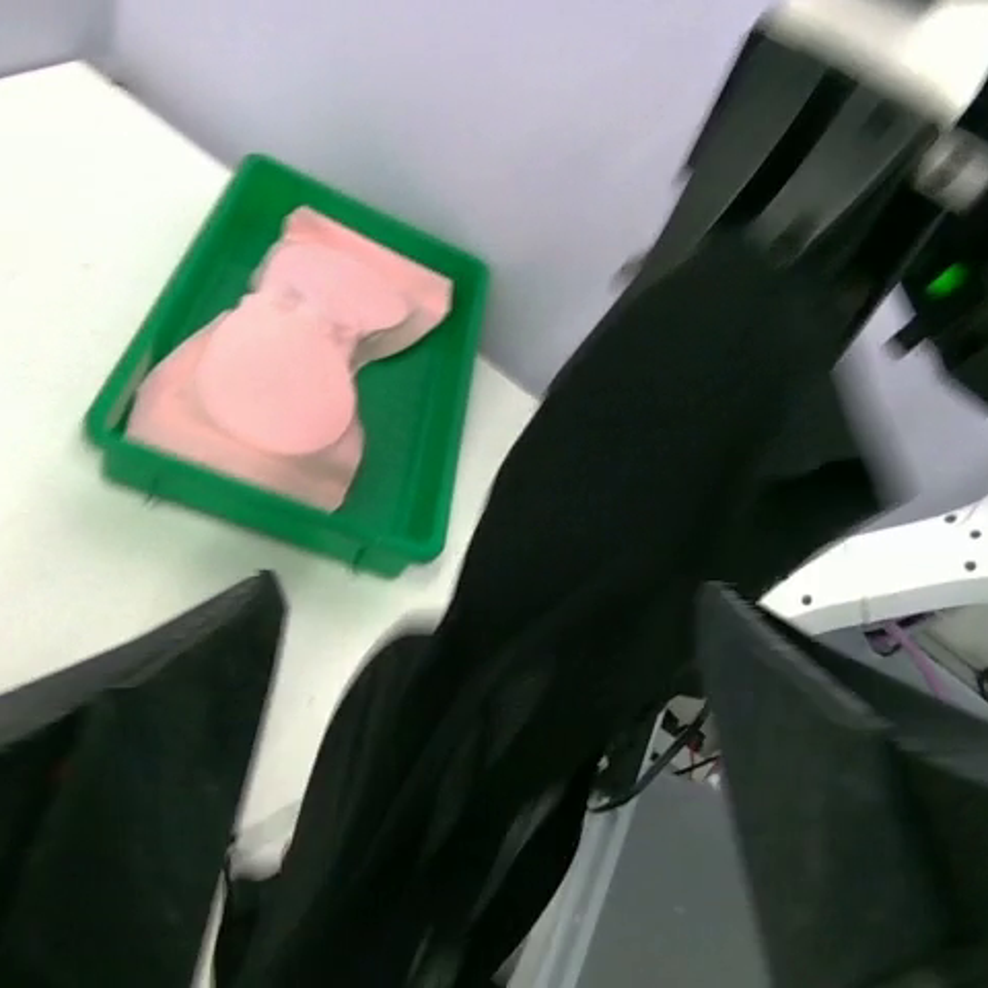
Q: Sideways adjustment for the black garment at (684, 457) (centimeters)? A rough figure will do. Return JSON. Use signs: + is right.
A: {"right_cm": 4}
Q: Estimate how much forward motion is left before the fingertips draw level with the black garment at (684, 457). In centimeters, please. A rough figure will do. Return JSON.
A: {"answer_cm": 5}
